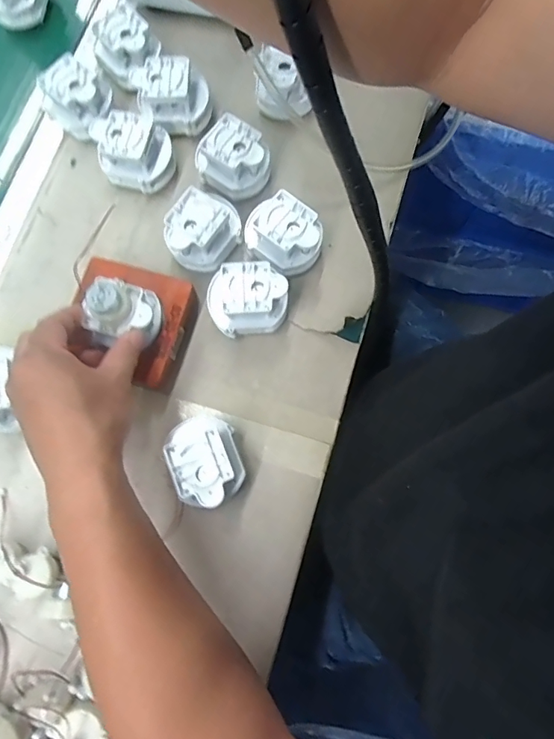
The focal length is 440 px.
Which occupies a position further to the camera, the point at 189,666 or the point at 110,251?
the point at 110,251

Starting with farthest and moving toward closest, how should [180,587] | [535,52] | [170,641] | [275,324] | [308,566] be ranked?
[308,566], [275,324], [180,587], [170,641], [535,52]

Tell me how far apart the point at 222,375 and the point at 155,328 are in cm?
7.3

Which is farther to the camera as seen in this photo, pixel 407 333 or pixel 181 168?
pixel 407 333

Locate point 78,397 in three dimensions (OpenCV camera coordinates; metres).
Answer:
(-0.127, 0.018, 0.283)

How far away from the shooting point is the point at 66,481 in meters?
0.28

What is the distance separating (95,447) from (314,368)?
0.20 metres

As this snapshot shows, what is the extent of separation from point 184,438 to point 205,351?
93 mm

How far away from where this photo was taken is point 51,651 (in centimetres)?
36.0

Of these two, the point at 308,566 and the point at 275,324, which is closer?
the point at 275,324

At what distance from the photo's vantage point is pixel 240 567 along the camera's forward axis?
1.203 ft

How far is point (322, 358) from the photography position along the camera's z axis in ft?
1.34

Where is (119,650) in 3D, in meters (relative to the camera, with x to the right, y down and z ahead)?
(-0.087, 0.154, 0.242)

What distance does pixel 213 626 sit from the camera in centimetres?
29.1

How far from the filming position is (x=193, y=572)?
362 mm

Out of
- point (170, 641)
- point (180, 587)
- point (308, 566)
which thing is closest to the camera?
point (170, 641)

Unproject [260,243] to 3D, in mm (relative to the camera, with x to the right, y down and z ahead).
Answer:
(-15, -114, 399)

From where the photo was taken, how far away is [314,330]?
41.1 cm

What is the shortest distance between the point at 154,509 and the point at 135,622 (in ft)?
0.44

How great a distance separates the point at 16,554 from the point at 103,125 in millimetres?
382

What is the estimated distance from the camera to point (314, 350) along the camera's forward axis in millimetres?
410

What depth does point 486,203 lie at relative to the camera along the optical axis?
733mm

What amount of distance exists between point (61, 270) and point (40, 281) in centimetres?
2.2
